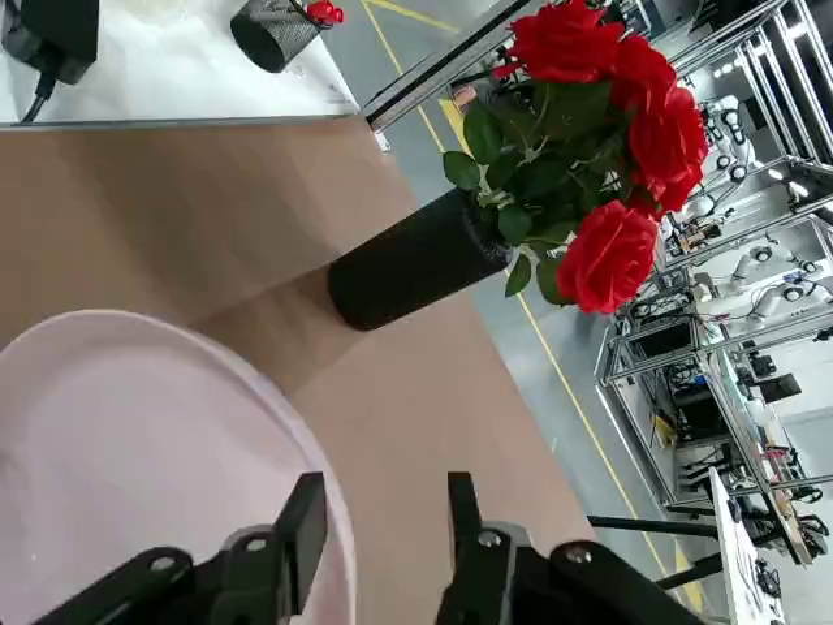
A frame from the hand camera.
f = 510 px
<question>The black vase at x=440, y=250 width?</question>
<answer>About 3.5 in</answer>
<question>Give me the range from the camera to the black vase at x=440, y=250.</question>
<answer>About 19.4 in</answer>
